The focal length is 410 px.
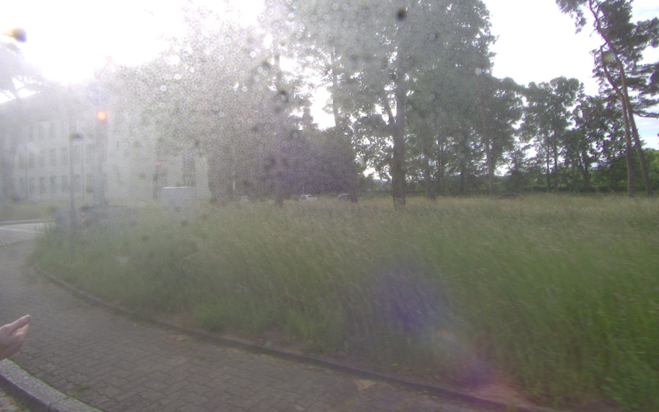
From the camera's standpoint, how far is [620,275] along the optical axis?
3536 millimetres

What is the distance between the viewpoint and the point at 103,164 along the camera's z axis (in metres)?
49.6

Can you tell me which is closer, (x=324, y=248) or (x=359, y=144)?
(x=324, y=248)

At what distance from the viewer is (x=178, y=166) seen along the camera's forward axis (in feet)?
171

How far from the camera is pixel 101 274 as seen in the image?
593cm

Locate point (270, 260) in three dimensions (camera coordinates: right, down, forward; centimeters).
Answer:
(-71, 64, 499)

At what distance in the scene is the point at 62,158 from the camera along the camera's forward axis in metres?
54.4

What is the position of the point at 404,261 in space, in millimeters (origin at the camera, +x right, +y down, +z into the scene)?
(838, 594, 4589)

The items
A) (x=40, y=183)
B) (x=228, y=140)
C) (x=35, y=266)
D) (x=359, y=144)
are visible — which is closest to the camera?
(x=35, y=266)

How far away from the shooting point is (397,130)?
1900 cm

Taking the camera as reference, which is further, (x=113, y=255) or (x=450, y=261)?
(x=113, y=255)

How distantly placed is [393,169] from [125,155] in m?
37.4

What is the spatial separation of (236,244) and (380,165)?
18.0 metres

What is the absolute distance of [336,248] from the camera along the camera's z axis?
4554mm

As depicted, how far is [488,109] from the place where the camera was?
43.8 meters

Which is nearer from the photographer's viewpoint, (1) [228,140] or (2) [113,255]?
(2) [113,255]

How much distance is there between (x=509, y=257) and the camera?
157 inches

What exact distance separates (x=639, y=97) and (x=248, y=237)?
5425 centimetres

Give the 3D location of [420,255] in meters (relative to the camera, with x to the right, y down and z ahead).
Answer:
(0.94, 0.50, 4.23)

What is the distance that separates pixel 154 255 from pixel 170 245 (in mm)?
597

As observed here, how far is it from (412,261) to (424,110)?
745 inches

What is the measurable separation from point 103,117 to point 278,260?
53336 mm

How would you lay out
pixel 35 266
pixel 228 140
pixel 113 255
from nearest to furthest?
pixel 113 255
pixel 35 266
pixel 228 140
